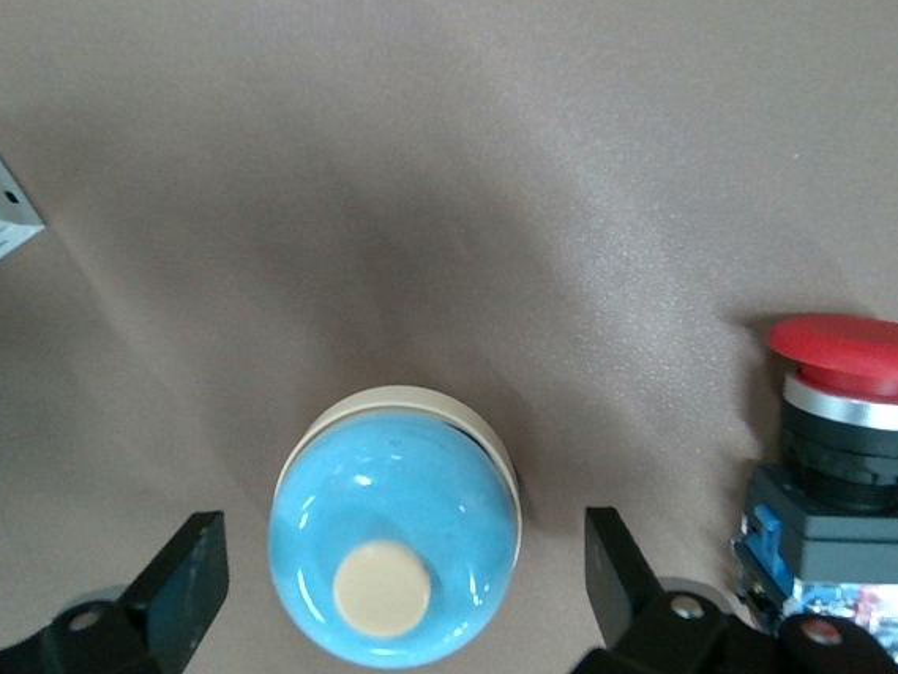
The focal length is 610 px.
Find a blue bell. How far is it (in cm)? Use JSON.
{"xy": [395, 532], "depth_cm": 12.5}
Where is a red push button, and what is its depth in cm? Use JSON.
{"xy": [853, 420], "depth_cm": 12.5}
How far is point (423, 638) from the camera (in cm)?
12.8
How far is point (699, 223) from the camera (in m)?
0.15
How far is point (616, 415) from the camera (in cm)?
15.6
